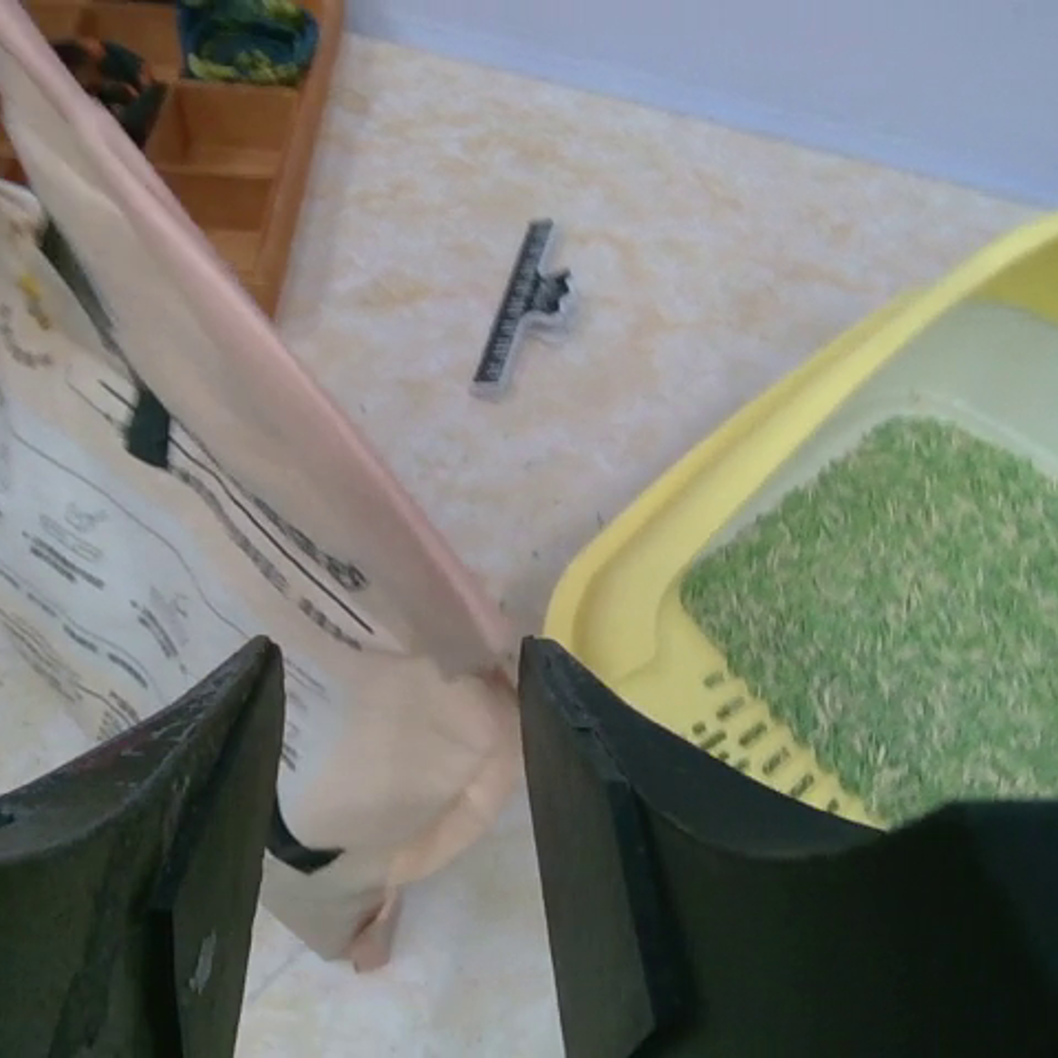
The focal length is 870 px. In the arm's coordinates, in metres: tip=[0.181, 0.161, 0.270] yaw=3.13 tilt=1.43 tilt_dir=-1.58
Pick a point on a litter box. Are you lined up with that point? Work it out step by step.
Litter box: at (1012, 351)
Where the gripper would land if lowered straight down: (407, 900)
Error right in the picture ≈ 0.315 m
Error up in the picture ≈ 0.257 m
Picture right, in the arm's axes = (cos(yaw), sin(yaw)) = (cos(3.13), sin(3.13)) = (-1.000, 0.012)
Picture up, in the arm's axes = (-sin(yaw), cos(yaw)) = (-0.012, -1.000)
Move = error right × picture right + error up × picture up = 0.315 × (-1.000, 0.012) + 0.257 × (-0.012, -1.000) = (-0.318, -0.253) m
Goal = tip + move = (0.181, 0.161) + (-0.318, -0.253) = (-0.137, -0.092) m
Distance to move = √((-0.318)² + (-0.253)²) = 0.406 m
Lined up (within 0.02 m)? 0.406 ≥ 0.02, so no
